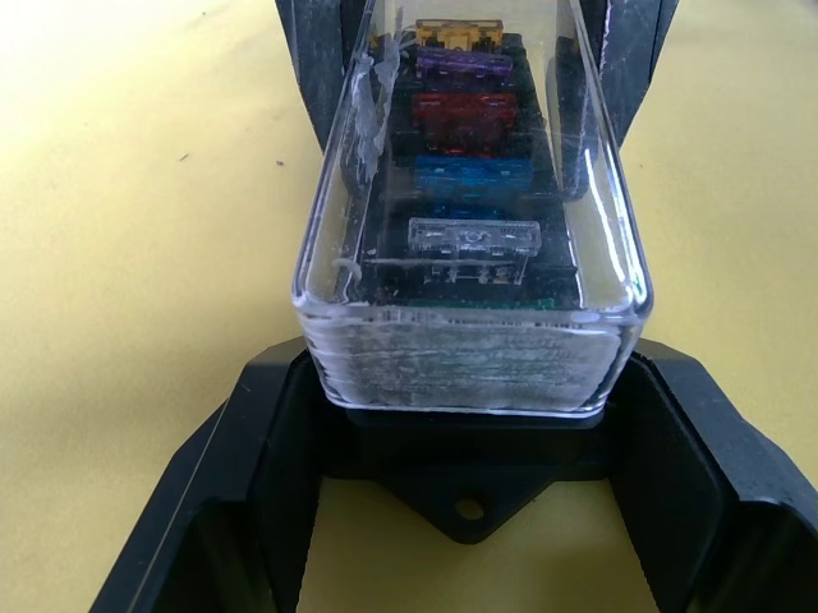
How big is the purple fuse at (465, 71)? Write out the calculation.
Real span ≈ 1.6 cm
Opposite edges: (417, 67), (509, 75)
Apparent span = √((509 − 417)² + (75 − 67)²) = 92 px
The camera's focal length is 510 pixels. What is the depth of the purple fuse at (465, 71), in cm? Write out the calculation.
Distance from the camera = focal length × real span ÷ apparent span = 510 × 1.6 ÷ 92 = 8.9 cm
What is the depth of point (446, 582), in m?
0.083
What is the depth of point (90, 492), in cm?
9.2
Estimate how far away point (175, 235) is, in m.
0.132
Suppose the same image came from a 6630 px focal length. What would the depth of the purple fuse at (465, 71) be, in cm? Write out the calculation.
Distance from the camera = focal length × real span ÷ apparent span = 6630 × 1.6 ÷ 92 = 115.3 cm
